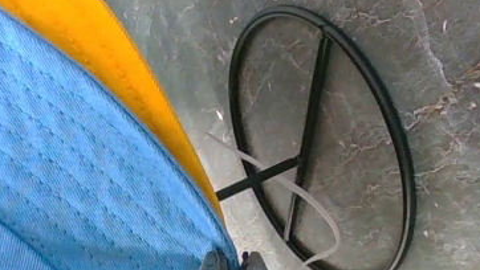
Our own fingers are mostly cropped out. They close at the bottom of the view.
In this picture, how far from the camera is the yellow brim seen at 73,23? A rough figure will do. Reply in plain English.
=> I'd say 0.13 m.
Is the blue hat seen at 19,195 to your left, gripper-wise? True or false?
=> true
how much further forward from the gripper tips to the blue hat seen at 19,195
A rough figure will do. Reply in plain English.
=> 0.01 m in the pointing direction.
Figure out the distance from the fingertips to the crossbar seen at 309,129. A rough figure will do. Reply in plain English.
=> About 0.12 m straight-line.
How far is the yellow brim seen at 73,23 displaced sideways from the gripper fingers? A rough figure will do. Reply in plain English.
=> I'd say 0.04 m left.
